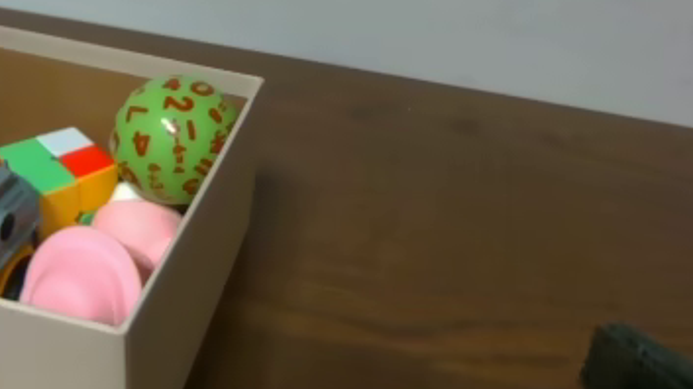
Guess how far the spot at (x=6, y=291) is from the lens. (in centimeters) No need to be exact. 28 centimetres
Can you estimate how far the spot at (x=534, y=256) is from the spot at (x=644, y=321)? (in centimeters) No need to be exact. 7 centimetres
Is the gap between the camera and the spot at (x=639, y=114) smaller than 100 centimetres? yes
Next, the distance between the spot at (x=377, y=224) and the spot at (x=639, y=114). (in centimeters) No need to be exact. 34 centimetres
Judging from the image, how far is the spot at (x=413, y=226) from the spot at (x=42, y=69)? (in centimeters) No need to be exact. 25 centimetres
